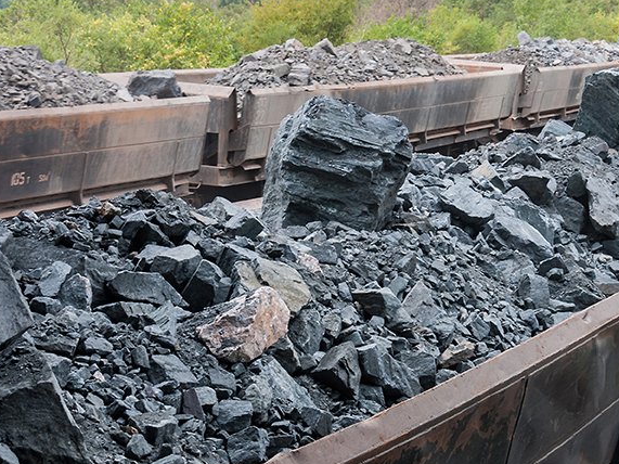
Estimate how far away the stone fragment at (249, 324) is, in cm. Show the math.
Endpoints: (210, 353), (282, 297)
Real size ≈ 29.4 cm
Size in pixels = √((282 − 210)² + (353 − 297)²) = 91 px
Focal length ≈ 960 px
Distance from the camera = focal length × real size / size in pixels = 960 × 29.4 / 91 = 310.2 cm
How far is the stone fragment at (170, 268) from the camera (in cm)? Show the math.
Endpoints: (146, 246), (194, 272)
Real size ≈ 19.4 cm
Size in pixels = √((194 − 146)² + (272 − 246)²) = 55 px
Distance from the camera = focal length × real size / size in pixels = 960 × 19.4 / 55 = 338.6 cm
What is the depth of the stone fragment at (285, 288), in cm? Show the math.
Endpoints: (259, 258), (307, 304)
Real size ≈ 24.1 cm
Size in pixels = √((307 − 259)² + (304 − 258)²) = 66 px
Distance from the camera = focal length × real size / size in pixels = 960 × 24.1 / 66 = 350.5 cm
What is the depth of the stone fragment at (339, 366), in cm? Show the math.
Endpoints: (313, 368), (357, 395)
Real size ≈ 17.0 cm
Size in pixels = √((357 − 313)² + (395 − 368)²) = 52 px
Distance from the camera = focal length × real size / size in pixels = 960 × 17.0 / 52 = 313.8 cm
